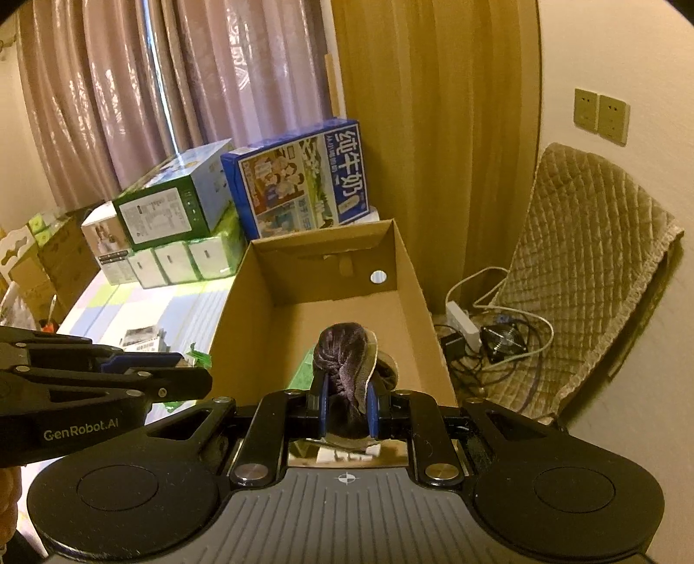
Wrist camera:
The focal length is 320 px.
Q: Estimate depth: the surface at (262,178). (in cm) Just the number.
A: 55.1
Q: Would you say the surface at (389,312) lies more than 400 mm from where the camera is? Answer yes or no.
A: yes
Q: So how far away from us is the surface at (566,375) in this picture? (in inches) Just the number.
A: 22.8
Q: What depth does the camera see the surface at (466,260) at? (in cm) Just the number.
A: 92.7
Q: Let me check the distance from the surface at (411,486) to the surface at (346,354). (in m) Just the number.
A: 0.090
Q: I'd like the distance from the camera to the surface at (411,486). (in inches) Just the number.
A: 2.1
